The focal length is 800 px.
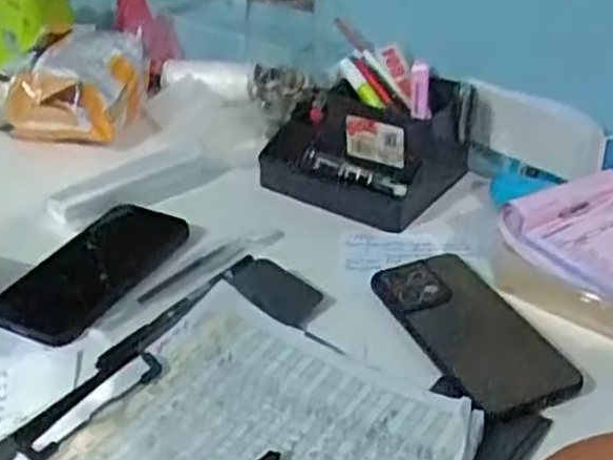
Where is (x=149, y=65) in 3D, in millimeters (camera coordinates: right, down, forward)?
(-165, -172, 853)

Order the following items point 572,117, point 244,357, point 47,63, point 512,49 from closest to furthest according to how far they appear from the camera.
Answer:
point 244,357, point 572,117, point 47,63, point 512,49

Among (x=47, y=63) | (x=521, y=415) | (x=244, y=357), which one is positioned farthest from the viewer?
(x=47, y=63)

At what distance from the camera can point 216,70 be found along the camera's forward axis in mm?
831

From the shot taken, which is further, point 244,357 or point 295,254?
point 295,254

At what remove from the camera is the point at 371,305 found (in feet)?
1.88

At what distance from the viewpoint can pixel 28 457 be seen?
1.475 feet

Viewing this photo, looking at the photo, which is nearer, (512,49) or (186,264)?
(186,264)

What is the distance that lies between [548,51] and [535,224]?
48.6 cm

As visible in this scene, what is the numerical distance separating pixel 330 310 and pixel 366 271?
56 mm

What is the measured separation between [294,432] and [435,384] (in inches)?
3.65

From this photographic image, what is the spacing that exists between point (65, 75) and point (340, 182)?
0.28 m

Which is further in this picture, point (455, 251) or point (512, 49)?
point (512, 49)

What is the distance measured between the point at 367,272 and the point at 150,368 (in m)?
0.19

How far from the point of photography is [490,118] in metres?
0.67

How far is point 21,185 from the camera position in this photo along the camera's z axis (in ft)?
3.65

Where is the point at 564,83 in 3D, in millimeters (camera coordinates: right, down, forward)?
(339, -192, 1046)

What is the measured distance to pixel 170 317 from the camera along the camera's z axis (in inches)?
21.70

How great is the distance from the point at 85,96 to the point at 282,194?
0.21 meters

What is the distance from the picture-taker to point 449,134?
666 mm

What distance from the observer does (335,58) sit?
2.493ft

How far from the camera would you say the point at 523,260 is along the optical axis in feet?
1.85

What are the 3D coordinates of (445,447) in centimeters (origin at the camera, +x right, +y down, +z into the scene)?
(7.8, 12.2, 44.1)
